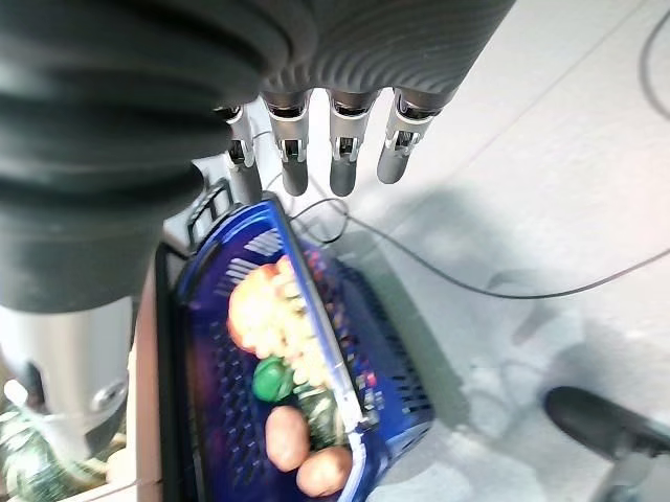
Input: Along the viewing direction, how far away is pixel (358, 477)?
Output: 31.8 centimeters.
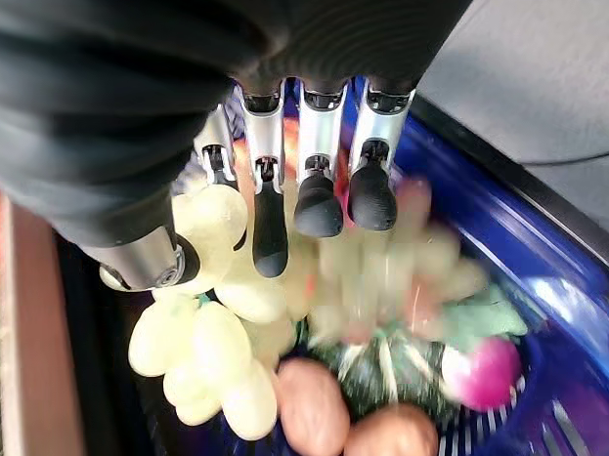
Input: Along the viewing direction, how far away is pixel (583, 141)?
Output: 45.3 centimeters.
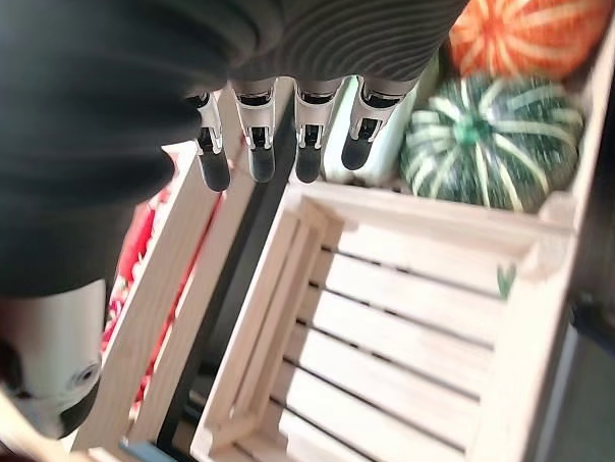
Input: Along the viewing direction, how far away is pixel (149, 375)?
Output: 44.0 centimeters.
